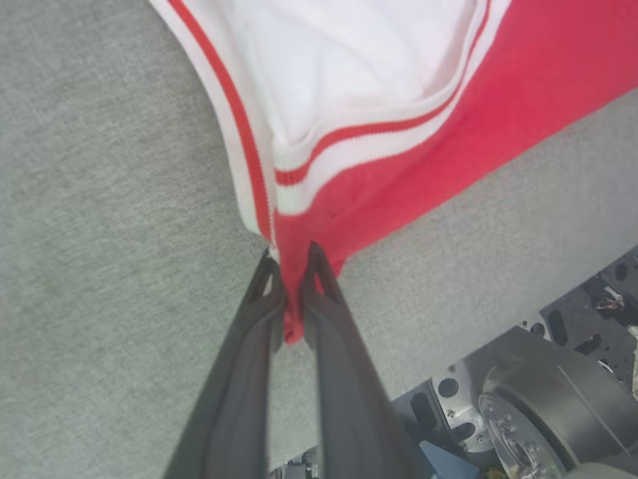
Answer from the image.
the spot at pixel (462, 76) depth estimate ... 14 cm
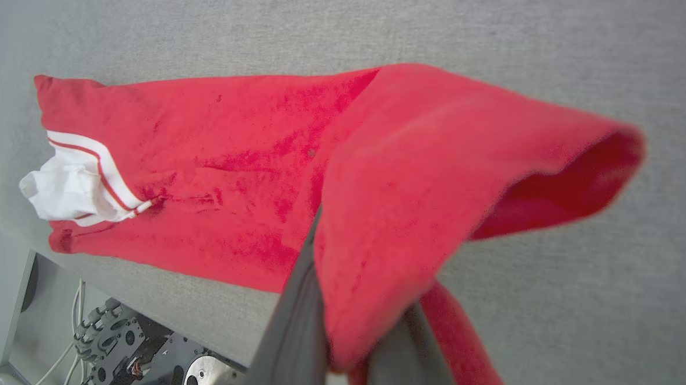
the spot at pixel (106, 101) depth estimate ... 24 cm
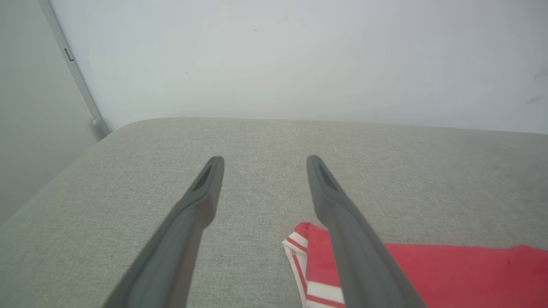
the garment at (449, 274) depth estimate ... 19 cm
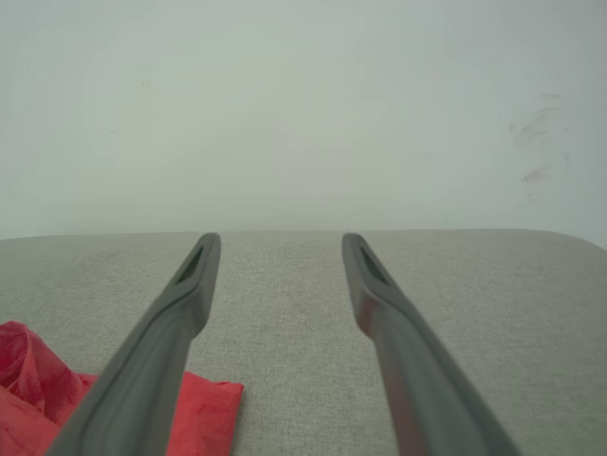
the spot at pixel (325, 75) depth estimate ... 56 cm
